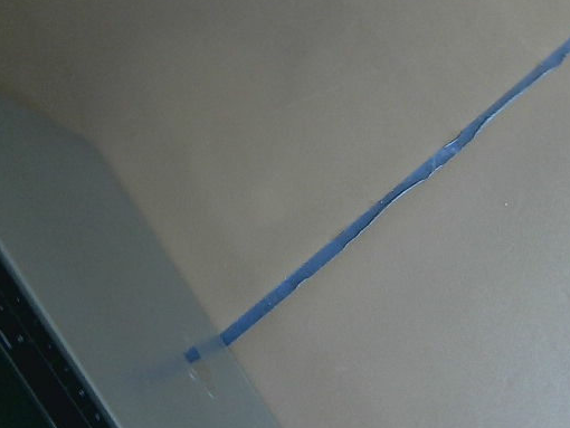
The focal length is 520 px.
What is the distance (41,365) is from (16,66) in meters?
0.201

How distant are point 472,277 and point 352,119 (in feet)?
0.451

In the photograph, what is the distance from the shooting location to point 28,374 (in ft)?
1.101

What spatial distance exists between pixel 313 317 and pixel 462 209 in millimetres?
127

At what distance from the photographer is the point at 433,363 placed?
14.36 inches

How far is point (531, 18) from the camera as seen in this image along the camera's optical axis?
364 millimetres

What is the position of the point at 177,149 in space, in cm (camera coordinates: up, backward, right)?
(4.4, -35.2, -7.3)

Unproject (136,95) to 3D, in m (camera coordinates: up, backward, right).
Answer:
(0.080, -0.349, -0.100)

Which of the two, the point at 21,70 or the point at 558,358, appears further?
the point at 558,358

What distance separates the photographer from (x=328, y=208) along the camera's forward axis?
35.9cm

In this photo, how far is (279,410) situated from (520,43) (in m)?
0.302

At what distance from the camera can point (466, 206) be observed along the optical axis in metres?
0.364

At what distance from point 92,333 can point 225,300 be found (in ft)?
0.641

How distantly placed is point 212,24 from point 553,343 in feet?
1.060

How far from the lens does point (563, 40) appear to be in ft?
1.201

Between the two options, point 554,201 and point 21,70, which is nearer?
point 21,70

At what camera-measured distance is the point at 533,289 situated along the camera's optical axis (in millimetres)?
368

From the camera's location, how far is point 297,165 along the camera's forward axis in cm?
35.7

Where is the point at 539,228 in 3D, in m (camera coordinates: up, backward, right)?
(-0.010, -0.368, 0.176)

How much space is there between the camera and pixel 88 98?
34.7 centimetres
